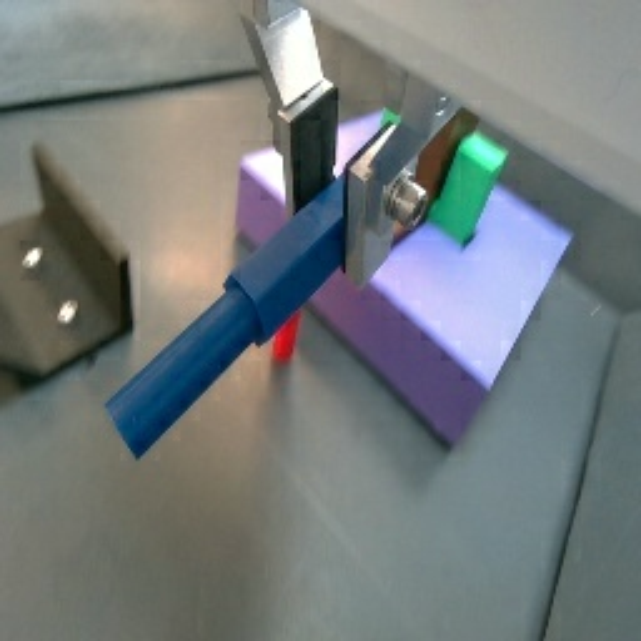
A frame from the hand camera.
- What's the z-distance of the spot at <299, 599> from the camera? In mm, please.
- 195 millimeters
- What's the z-distance of the spot at <229, 344> from the camera? In mm, please.
- 127 millimeters
- What's the z-distance of the spot at <359, 161> from the camera? In mm, please.
- 124 millimeters
- What's the z-distance of the spot at <451, 394> from the camera? In mm, please.
- 253 millimeters
